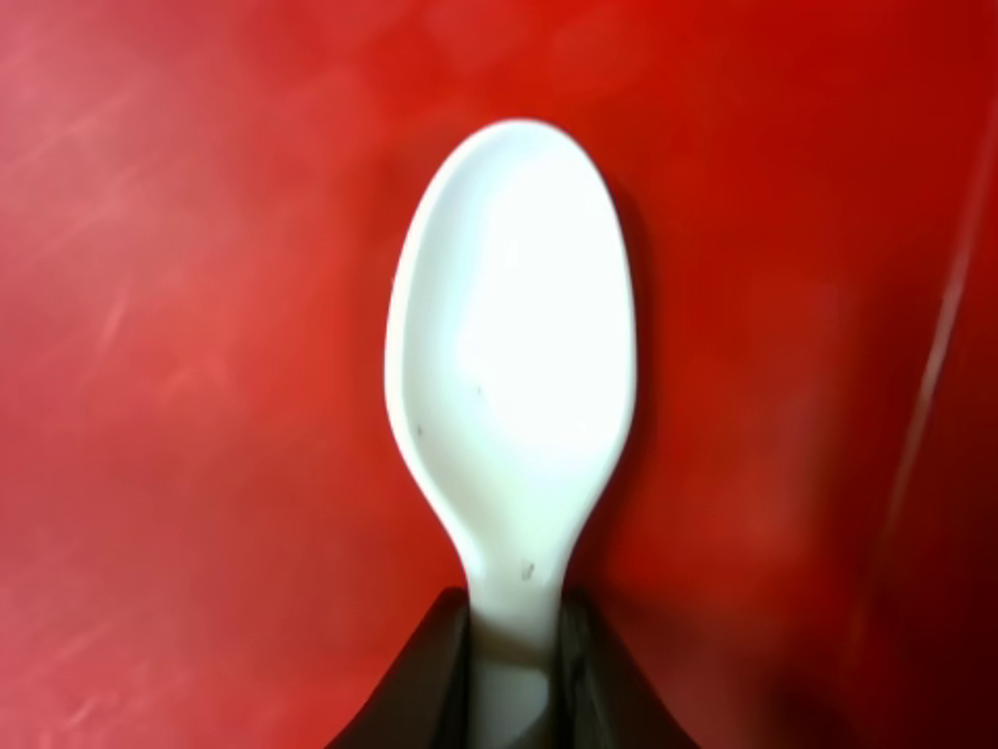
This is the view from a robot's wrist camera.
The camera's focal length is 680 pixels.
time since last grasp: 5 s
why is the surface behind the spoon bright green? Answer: it isn't green, it's red.
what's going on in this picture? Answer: a white spoon is held between dark gripper fingers in front of a shiny red surface.
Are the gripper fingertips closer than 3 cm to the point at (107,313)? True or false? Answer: False
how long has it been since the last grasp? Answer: 5 seconds
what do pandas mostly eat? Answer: pandas mostly eat bamboo.
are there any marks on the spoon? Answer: yes, it has a few small dark specks on it.
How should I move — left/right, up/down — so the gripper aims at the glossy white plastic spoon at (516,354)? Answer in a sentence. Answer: Shift it 0 cm right and 4 cm up.
